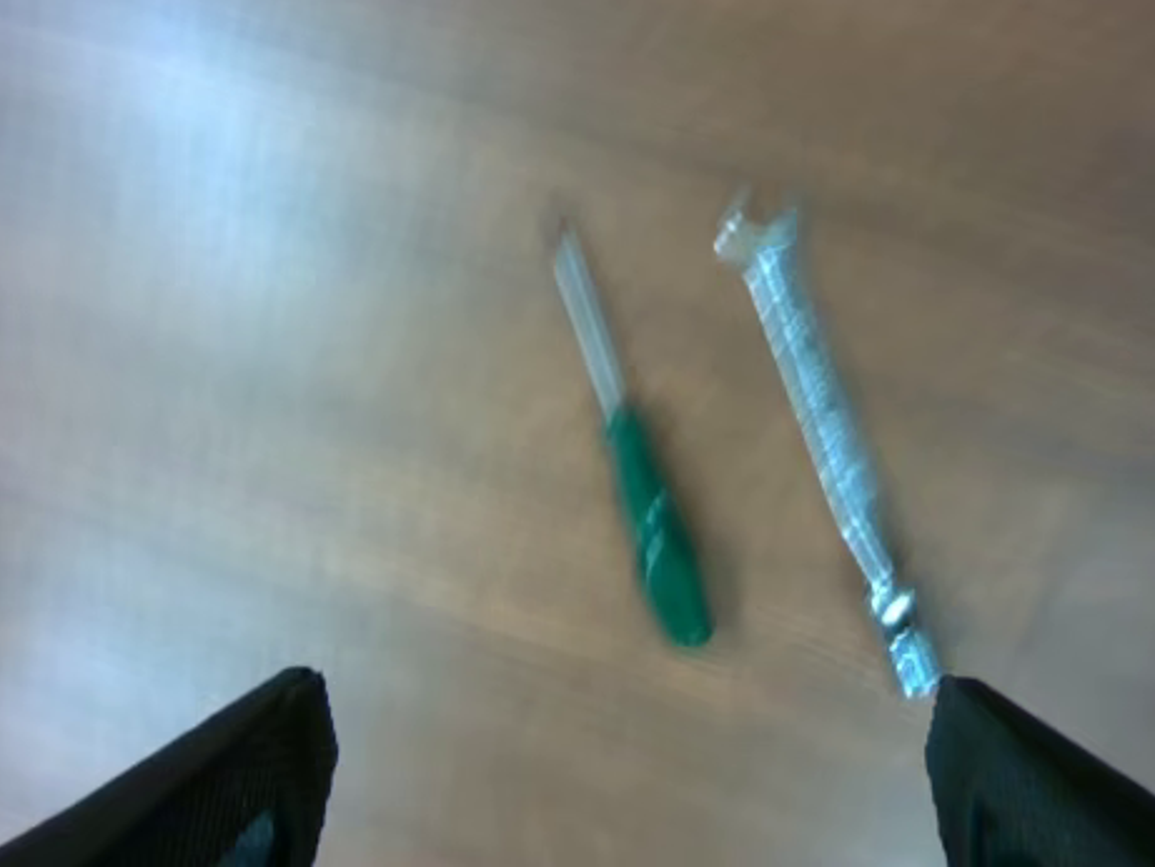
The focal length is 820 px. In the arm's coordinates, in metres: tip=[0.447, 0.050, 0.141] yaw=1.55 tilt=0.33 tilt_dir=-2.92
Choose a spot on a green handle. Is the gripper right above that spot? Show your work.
Green handle: pixel (667, 557)
Going straight down, the gripper lands at: (672, 474)
Error right in the picture ≈ -0.001 m
Error up in the picture ≈ -0.024 m
Picture right, in the arm's axes = (cos(yaw), sin(yaw)) = (cos(1.55), sin(1.55)) = (0.021, 1.000)
Picture up, in the arm's axes = (-sin(yaw), cos(yaw)) = (-1.000, 0.021)
Move = error right × picture right + error up × picture up = -0.001 × (0.021, 1.000) + (-0.024) × (-1.000, 0.021) = (0.024, -0.002) m
Target = tip + move = (0.447, 0.050) + (0.024, -0.002) = (0.471, 0.048) m
Distance to move = √(0.024² + (-0.002)²) = 0.024 m
Lined up (within 0.02 m)? 0.024 ≥ 0.02, so no
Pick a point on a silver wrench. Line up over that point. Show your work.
Silver wrench: pixel (755, 249)
Going straight down, the gripper lands at: (672, 474)
Error right in the picture ≈ 0.024 m
Error up in the picture ≈ 0.068 m
Picture right, in the arm's axes = (cos(yaw), sin(yaw)) = (cos(1.55), sin(1.55)) = (0.021, 1.000)
Picture up, in the arm's axes = (-sin(yaw), cos(yaw)) = (-1.000, 0.021)
Move = error right × picture right + error up × picture up = 0.024 × (0.021, 1.000) + 0.068 × (-1.000, 0.021) = (-0.067, 0.025) m
Target = tip + move = (0.447, 0.050) + (-0.067, 0.025) = (0.380, 0.075) m
Distance to move = √((-0.067)² + 0.025²) = 0.072 m
Lined up already (within 0.02 m)? 0.072 ≥ 0.02, so no
